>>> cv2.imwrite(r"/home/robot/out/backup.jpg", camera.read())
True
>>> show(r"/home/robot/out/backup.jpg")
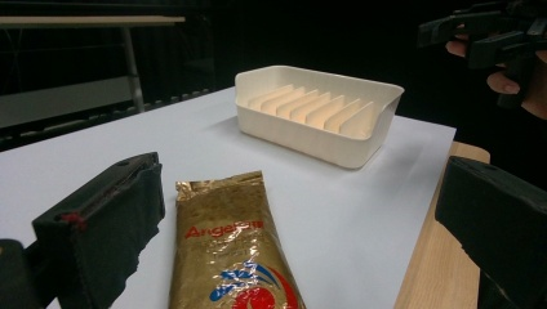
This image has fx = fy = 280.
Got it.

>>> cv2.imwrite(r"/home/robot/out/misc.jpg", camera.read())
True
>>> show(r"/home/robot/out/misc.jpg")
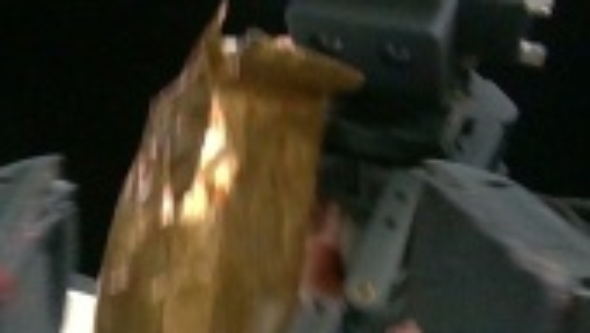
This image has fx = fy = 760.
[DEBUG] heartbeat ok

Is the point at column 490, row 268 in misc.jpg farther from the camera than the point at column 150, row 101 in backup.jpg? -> no
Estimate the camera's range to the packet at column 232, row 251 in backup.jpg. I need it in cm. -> approx. 21.5cm
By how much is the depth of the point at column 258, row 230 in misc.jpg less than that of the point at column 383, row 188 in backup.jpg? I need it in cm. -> 18.3cm
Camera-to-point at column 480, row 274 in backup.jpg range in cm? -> approx. 25.8cm
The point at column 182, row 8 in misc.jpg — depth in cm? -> approx. 116.8cm
